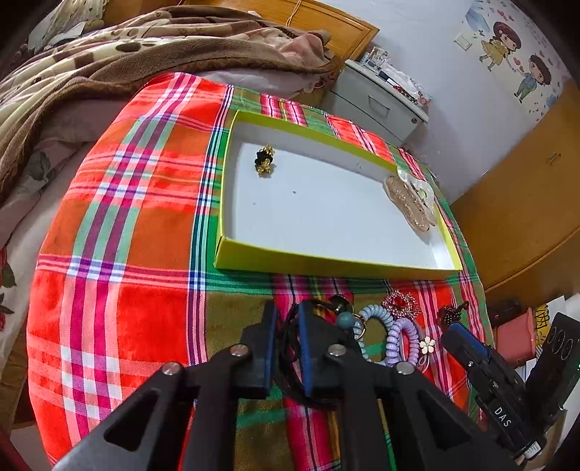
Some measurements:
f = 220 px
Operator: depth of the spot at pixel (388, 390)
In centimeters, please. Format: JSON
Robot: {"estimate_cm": 6.1}
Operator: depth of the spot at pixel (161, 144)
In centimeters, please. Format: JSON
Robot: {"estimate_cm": 15.9}
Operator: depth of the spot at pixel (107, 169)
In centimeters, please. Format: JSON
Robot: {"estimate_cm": 12.7}
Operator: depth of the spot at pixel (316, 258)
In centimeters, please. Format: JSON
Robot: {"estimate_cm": 12.9}
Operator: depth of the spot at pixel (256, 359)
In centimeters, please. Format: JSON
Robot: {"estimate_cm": 7.6}
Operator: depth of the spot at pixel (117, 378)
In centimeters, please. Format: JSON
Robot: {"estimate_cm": 7.7}
